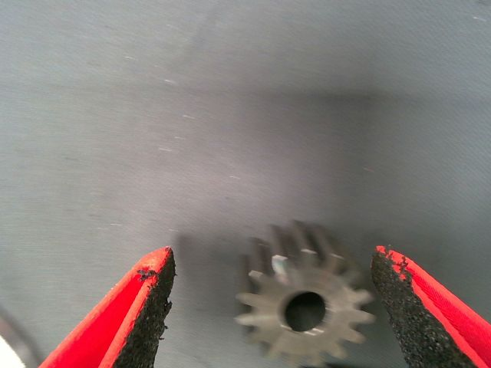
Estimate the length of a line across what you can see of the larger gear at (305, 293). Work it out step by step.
Physical size: about 3.9 cm
Opposite edges: (248, 334), (351, 261)
Size in pixels = sqrt((351 - 248)^2 + (334 - 261)^2) = 126 px
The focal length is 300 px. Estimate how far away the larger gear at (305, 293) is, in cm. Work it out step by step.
Distance = focal length * physical size / size in pixels = 300 * 3.9 / 126 = 9.3 cm
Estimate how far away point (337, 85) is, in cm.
9.9
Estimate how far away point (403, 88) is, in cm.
10.0
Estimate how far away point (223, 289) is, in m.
0.115
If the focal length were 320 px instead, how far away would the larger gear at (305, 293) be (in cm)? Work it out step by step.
Distance = focal length * physical size / size in pixels = 320 * 3.9 / 126 = 9.9 cm
